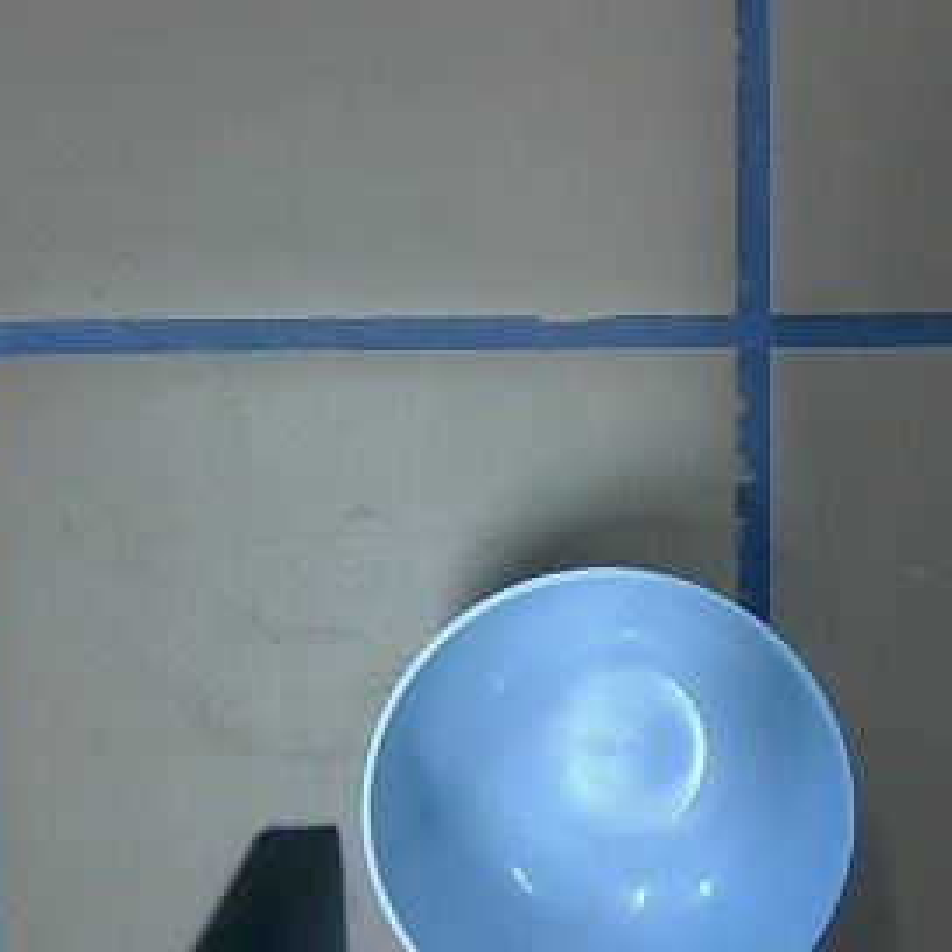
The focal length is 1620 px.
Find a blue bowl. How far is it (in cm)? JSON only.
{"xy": [610, 782], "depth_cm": 49.4}
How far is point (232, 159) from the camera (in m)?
0.488
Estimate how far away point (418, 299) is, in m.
0.490
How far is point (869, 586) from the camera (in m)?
0.495
